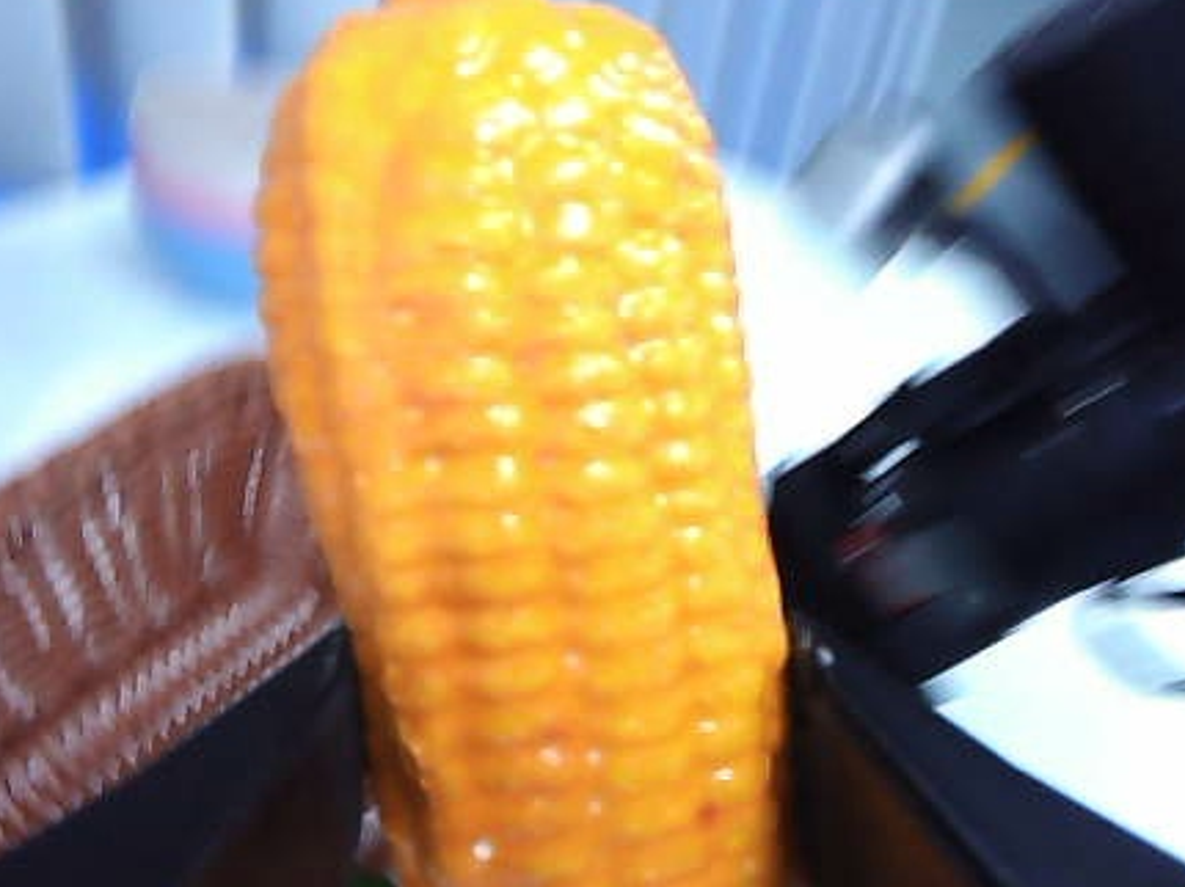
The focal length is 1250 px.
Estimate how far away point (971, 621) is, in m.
0.308
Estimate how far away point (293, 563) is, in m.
0.470
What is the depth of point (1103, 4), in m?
0.254
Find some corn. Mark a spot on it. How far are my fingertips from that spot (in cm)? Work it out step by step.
Where the fingertips would meet: at (576, 659), depth ≈ 13.3 cm
Corn: at (527, 516), depth ≈ 10.9 cm
Forward = object depth - fingertip depth = 10.9 - 13.3 = -2.4 cm
Right of the fingertips ≈ -0.4 cm
Down from the fingertips ≈ -1.7 cm
Total distance = √(forward² + right² + down²) = √((-2.4)² + (-0.4)² + (-1.7)²) = 3.0 cm
